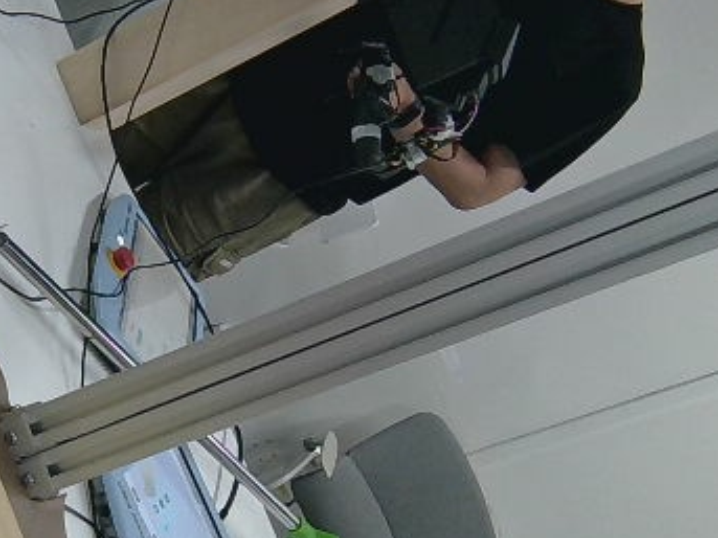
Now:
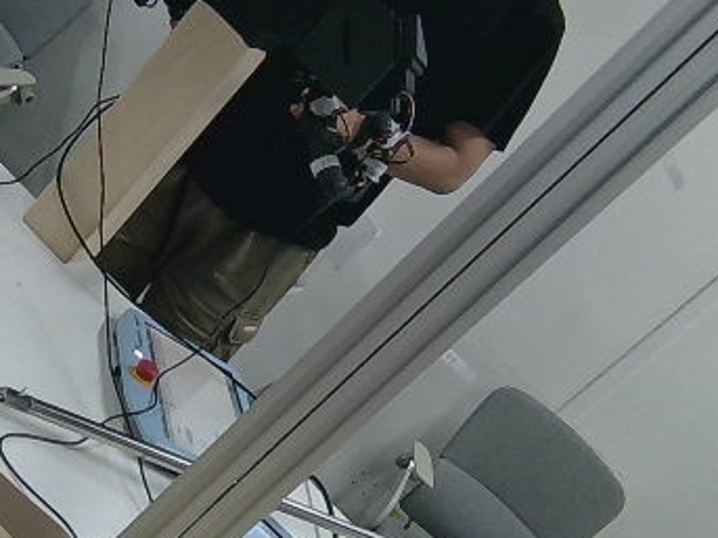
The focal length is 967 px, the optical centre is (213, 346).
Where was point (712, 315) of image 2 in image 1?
[643, 422]
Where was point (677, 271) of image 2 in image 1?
[629, 370]
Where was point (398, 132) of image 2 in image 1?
[451, 130]
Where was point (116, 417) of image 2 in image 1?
[78, 290]
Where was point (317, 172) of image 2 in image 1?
[356, 137]
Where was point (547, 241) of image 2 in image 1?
[590, 278]
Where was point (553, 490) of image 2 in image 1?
[435, 524]
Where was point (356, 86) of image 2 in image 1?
[432, 69]
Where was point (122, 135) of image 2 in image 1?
[186, 22]
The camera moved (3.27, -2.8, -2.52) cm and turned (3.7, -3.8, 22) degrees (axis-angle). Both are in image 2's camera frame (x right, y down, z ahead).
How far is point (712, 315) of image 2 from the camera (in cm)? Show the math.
In image 1: (643, 422)
Lens distortion: small
Corrected for the turn = (643, 422) rotated by (-3.7, 3.8, -22) degrees = (731, 302)
Parallax in x = 731 - 712 = 19 px
Pixels from centre = 731 - 213 = 518 px
Depth = (focal length * move right - pixels from centre * move ahead) / parallax = (967 * 3.27 - 518 * (-2.52)) / 19 = (3162.09 - (-1305.36)) / 19 = 4467.45 / 19 = 235.1 cm
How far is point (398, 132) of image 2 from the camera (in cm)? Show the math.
In image 1: (451, 130)
Lens distortion: small
Corrected for the turn = (451, 130) rotated by (-3.7, 3.8, -22) degrees = (427, 105)
Parallax in x = 427 - 398 = 29 px
Pixels from centre = 427 - 213 = 214 px
Depth = (focal length * move right - pixels from centre * move ahead) / parallax = (967 * 3.27 - 214 * (-2.52)) / 29 = (3162.09 - (-539.28)) / 29 = 3701.37 / 29 = 127.6 cm
